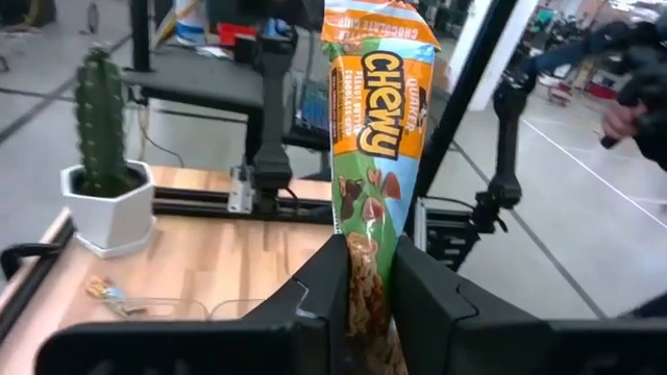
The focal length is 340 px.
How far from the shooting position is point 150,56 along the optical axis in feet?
3.610

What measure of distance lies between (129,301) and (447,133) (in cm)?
69.5

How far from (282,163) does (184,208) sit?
0.867 ft

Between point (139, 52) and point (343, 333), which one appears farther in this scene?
point (139, 52)

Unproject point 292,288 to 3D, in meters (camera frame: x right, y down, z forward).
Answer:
(-0.009, 0.020, 0.070)

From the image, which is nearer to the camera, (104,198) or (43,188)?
(104,198)

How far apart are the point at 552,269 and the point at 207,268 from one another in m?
2.355

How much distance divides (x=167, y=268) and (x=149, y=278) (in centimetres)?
3.8

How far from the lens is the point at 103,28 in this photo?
13.726 feet

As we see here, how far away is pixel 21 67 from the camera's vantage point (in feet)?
10.387

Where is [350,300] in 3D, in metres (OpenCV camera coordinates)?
(0.004, 0.030, 0.091)

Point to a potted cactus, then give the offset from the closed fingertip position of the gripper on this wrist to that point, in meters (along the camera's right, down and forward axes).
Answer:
(100,136), offset (-0.398, -0.108, 0.439)

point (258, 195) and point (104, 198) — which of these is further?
point (258, 195)

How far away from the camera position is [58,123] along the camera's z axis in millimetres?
2720

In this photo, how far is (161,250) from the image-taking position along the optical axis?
0.724 metres

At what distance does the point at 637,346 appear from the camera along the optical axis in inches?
1.38

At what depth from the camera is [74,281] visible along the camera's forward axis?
62.0 cm

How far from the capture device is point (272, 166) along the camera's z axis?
29.39 inches
